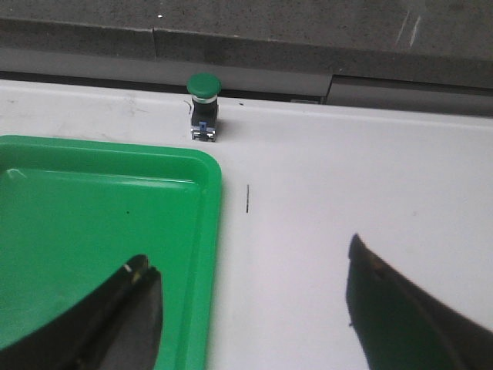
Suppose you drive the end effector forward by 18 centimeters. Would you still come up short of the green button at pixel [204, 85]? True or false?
true

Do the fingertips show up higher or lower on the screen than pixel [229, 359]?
higher

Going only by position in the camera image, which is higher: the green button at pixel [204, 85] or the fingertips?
the green button at pixel [204, 85]

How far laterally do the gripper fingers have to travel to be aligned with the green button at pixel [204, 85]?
left 49 millimeters

